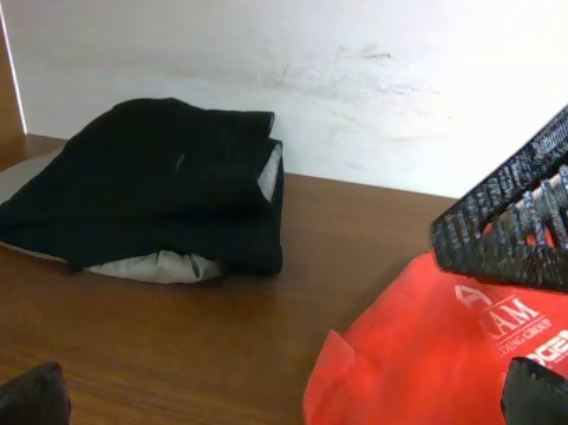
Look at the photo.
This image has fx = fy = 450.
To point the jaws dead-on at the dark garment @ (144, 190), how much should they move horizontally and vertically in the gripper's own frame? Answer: The sideways and vertical offset from the gripper's axis to the dark garment @ (144, 190) is 146 millimeters to the left and 95 millimeters down.
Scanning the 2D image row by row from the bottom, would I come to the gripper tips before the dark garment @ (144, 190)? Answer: Yes.
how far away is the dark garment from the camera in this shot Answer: About 450 millimeters.
